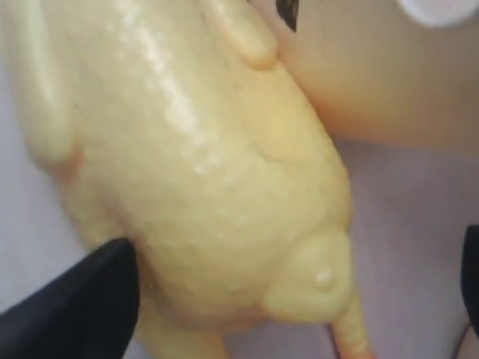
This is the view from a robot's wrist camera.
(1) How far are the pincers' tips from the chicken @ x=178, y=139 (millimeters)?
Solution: 47
